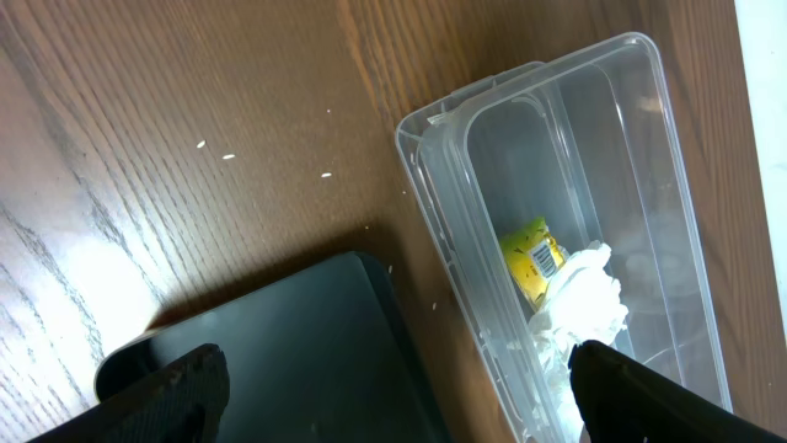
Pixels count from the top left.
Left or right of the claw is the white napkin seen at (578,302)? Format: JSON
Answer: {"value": "right"}
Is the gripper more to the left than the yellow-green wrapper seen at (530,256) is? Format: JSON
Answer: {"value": true}
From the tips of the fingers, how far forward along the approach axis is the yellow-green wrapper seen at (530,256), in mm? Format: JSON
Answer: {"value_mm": 196}
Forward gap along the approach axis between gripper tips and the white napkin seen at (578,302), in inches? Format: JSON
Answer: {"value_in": 7.2}
